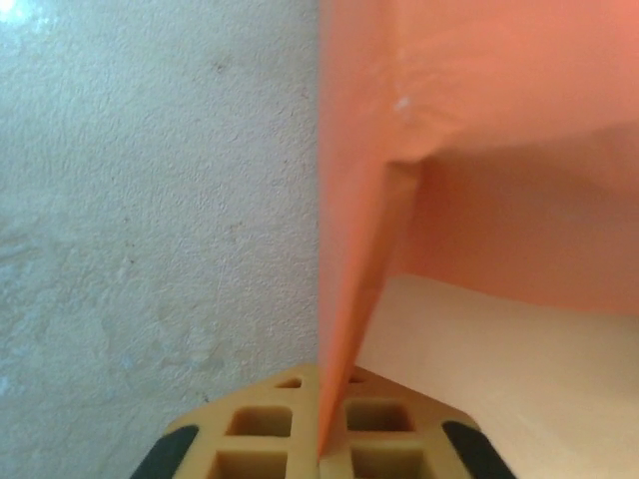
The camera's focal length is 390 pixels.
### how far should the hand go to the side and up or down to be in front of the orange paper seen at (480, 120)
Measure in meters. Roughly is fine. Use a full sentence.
Aiming the tool tip at the orange paper seen at (480, 120) without moving forward requires 0.05 m to the right and 0.05 m up.

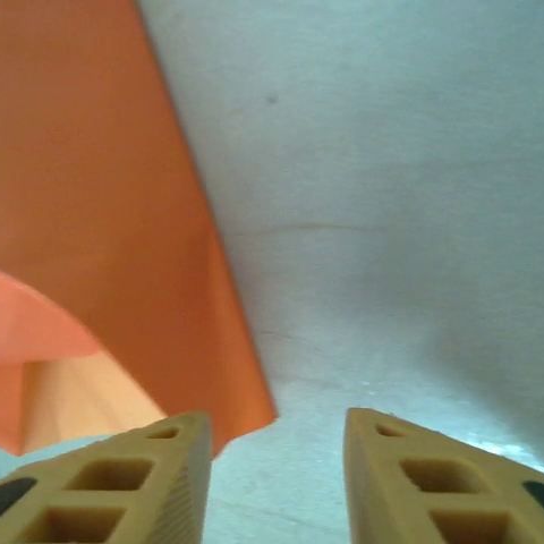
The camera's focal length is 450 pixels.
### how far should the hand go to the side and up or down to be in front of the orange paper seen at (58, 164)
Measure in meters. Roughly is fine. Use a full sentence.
Aiming the tool tip at the orange paper seen at (58, 164) without moving forward requires 0.05 m to the left and 0.05 m up.

